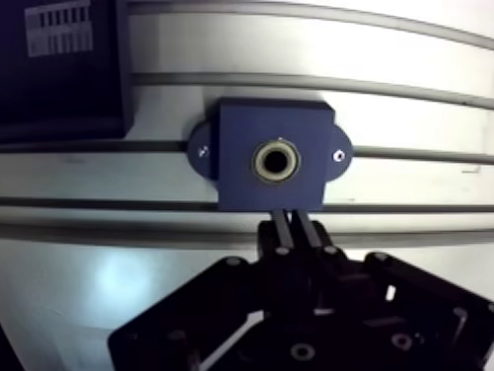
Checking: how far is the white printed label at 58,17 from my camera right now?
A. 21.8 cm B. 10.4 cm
A. 21.8 cm
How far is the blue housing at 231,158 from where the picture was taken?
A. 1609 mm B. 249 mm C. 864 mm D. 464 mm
B. 249 mm
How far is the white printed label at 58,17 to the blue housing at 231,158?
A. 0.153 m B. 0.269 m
A. 0.153 m
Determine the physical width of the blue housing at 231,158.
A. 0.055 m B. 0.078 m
B. 0.078 m
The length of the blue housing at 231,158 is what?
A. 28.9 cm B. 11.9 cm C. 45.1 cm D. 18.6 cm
B. 11.9 cm
